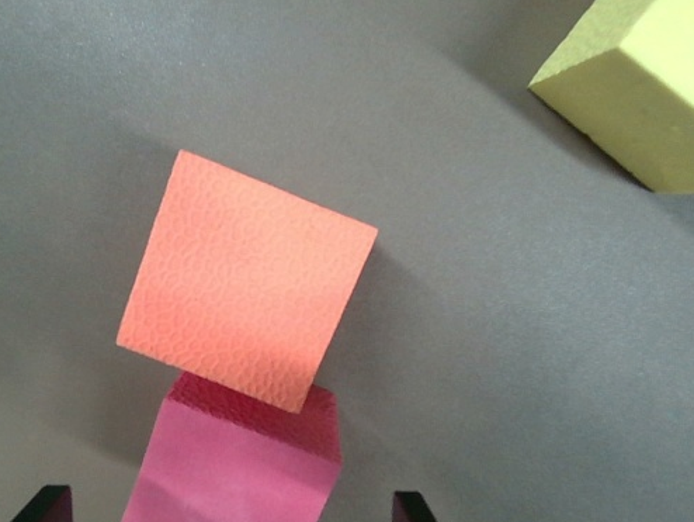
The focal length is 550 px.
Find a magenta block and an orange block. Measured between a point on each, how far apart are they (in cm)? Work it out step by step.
Magenta block: pixel (239, 472), depth ~ 17.1 cm
Orange block: pixel (249, 272), depth ~ 15.5 cm
Difference in the image plane ~ 6.2 cm
Depth difference = 17.1 - 15.5 = 1.6 cm
Straight-line distance = sqrt(difference in the image plane**2 + depth difference**2) = sqrt(6.2**2 + 1.6**2) = 6.4 cm
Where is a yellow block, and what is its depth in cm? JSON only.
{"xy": [630, 75], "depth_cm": 14.7}
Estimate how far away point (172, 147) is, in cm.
20.9
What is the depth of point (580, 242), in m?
0.206
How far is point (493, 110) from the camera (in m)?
0.199
